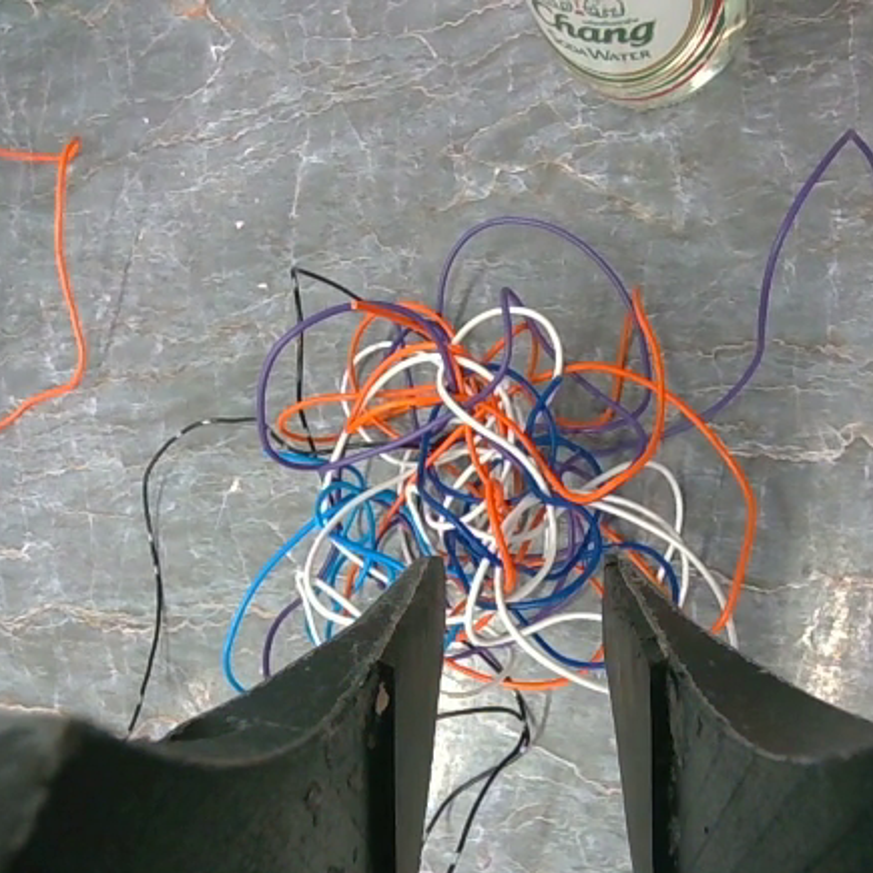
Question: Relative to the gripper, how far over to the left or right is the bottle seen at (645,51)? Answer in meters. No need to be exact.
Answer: 0.03 right

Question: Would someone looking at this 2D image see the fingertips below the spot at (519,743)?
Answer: no

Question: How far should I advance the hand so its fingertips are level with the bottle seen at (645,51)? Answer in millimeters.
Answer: 136

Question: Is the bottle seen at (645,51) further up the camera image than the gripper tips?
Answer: yes

